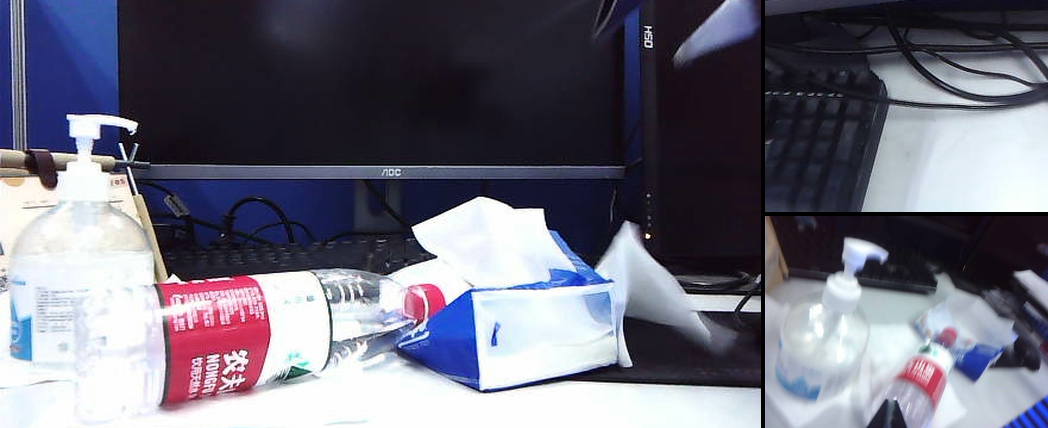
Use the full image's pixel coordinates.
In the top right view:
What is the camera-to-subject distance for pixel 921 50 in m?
0.46

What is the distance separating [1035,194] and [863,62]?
199 millimetres

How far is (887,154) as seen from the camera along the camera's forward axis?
414mm

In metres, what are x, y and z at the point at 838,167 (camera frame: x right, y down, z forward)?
(-0.051, 0.046, 0.354)

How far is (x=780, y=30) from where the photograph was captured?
44.6cm

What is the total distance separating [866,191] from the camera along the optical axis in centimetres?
37.2

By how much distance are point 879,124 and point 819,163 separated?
6.0cm

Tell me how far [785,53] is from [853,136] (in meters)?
0.14

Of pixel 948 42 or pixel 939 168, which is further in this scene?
pixel 948 42

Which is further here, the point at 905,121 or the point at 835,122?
the point at 905,121

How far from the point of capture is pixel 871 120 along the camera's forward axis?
37.7 cm

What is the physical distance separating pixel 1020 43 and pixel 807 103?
204mm

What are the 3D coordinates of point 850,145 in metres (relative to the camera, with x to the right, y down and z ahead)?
(-0.044, 0.031, 0.362)

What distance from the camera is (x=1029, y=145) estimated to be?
393 millimetres

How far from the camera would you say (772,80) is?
16.52 inches

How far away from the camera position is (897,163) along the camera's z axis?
0.41m

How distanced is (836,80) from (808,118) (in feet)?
0.13

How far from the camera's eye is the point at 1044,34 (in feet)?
1.49

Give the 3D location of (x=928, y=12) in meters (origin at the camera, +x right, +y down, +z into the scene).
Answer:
(0.023, -0.097, 0.480)

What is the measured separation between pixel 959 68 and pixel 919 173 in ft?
0.38
